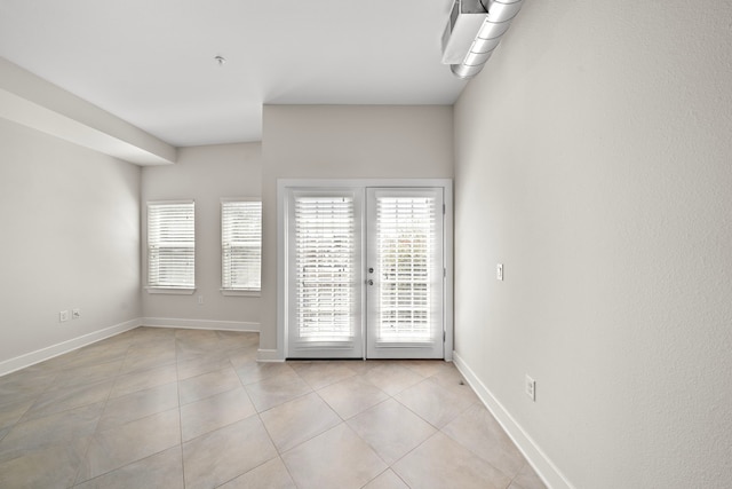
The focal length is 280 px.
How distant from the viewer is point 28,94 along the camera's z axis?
8.10 feet

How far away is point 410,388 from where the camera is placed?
250 centimetres

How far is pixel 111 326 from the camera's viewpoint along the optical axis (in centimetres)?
402

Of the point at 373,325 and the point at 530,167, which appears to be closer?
the point at 530,167

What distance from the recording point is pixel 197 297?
171 inches

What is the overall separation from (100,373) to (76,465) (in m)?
1.54

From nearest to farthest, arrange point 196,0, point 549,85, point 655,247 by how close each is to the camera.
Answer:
point 655,247
point 549,85
point 196,0

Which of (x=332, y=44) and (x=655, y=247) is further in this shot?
(x=332, y=44)

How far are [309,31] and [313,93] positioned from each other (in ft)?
2.72

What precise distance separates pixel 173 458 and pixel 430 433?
1.62 metres

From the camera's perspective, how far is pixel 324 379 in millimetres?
2678

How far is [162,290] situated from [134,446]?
10.4ft

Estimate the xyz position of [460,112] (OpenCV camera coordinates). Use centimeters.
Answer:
(97, -135, 288)

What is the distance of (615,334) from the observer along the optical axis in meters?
1.12

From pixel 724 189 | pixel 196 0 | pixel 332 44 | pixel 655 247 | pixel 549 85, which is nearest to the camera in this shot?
pixel 724 189

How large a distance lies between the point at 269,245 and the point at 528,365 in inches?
102

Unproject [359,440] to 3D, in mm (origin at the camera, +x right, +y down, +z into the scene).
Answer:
(-42, 1294, 1852)

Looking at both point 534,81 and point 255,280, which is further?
point 255,280

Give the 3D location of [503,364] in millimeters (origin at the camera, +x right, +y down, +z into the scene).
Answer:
(989, 862, 2010)

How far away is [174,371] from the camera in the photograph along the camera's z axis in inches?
114

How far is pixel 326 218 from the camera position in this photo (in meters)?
3.07

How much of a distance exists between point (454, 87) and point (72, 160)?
469 centimetres

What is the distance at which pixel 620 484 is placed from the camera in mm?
1108
